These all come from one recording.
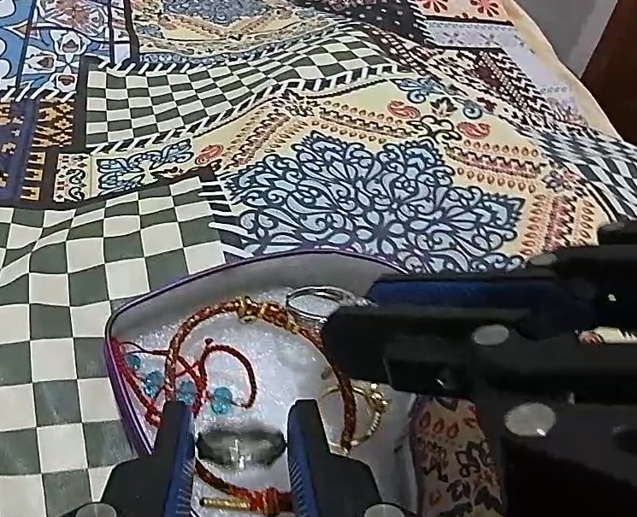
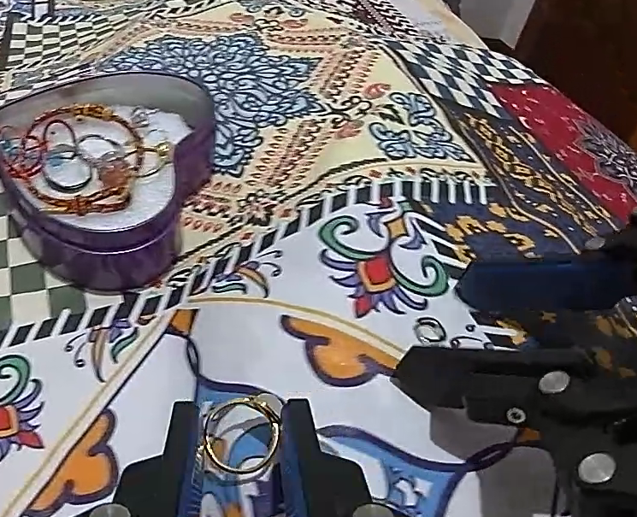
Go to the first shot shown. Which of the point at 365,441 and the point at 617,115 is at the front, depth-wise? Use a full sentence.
For the point at 365,441 versus the point at 617,115, closer to the camera is the point at 365,441.
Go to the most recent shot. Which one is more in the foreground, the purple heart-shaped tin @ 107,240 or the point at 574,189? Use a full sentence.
Out of the purple heart-shaped tin @ 107,240 and the point at 574,189, closest to the camera is the purple heart-shaped tin @ 107,240.
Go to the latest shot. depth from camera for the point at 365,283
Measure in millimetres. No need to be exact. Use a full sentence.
Relative to the camera, the point at 365,283 sits at a depth of 171 millimetres.
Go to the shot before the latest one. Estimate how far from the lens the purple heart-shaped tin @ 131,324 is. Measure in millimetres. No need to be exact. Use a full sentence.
The range from the camera to the purple heart-shaped tin @ 131,324 is 140 millimetres.
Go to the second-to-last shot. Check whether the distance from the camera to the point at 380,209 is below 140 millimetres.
no
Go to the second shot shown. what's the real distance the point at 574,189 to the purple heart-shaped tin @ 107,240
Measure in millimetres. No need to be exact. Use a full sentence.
Between the point at 574,189 and the purple heart-shaped tin @ 107,240, the distance is 252 millimetres.
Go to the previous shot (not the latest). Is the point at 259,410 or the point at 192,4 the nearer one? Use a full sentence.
In the depth comparison of the point at 259,410 and the point at 192,4, the closer one is the point at 259,410.
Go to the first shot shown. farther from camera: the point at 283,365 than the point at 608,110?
no
